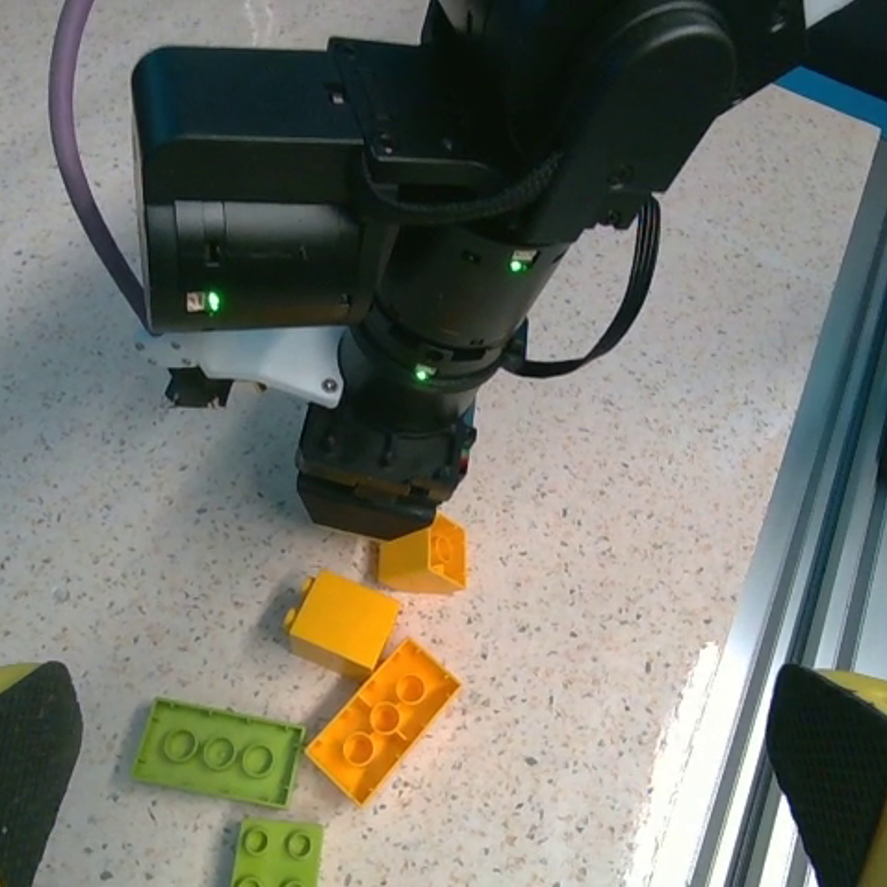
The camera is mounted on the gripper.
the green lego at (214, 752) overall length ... 63 mm
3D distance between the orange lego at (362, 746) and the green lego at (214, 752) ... 61 mm
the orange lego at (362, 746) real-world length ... 62 mm
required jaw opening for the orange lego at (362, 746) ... 31 mm
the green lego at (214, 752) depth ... 292 mm
